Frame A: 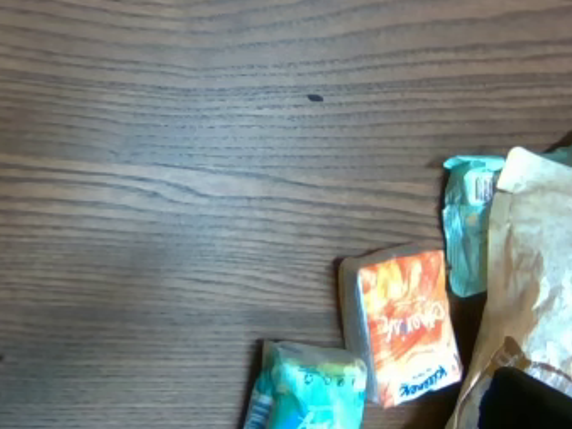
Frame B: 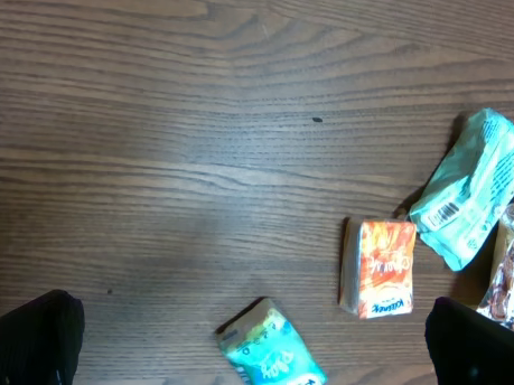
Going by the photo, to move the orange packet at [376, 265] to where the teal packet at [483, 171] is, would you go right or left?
Right
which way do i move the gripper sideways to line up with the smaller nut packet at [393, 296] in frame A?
Right
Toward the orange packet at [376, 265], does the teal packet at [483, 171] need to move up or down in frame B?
Down
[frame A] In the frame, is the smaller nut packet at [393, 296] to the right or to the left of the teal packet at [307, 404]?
Right
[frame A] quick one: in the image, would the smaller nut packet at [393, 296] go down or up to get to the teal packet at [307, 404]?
Down
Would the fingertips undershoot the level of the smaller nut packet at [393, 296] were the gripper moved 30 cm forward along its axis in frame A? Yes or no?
No
